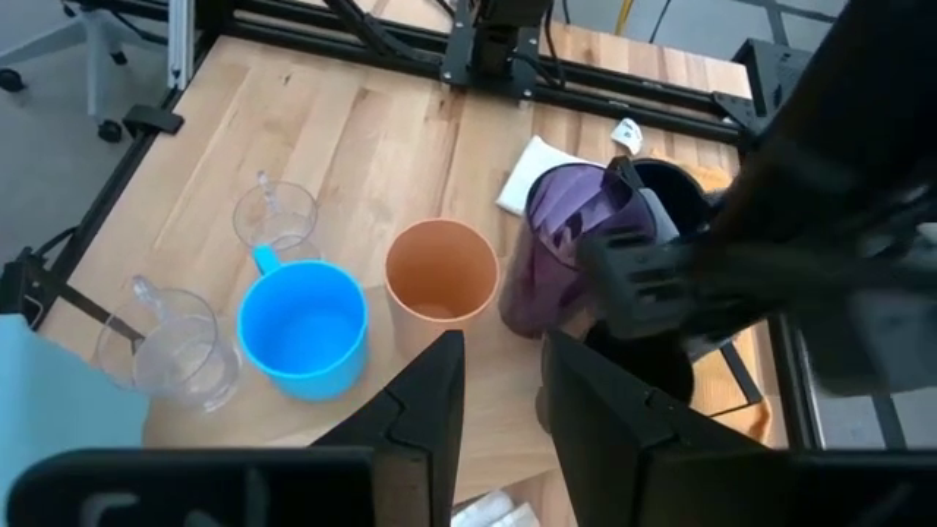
Prompt: What's the approach distance from the fingertips to the ribbed orange cup in millimeters?
Response: 243

Prompt: How far is the purple tumbler in front of your fingers, counting only the direction they point in millimeters?
Response: 244

Prompt: what sideways move puts the gripper in line with the purple tumbler in millimeters?
Response: 75 right

Prompt: Left/right offset of the ribbed orange cup with respect to the end effector in millimeters?
Response: 28 left

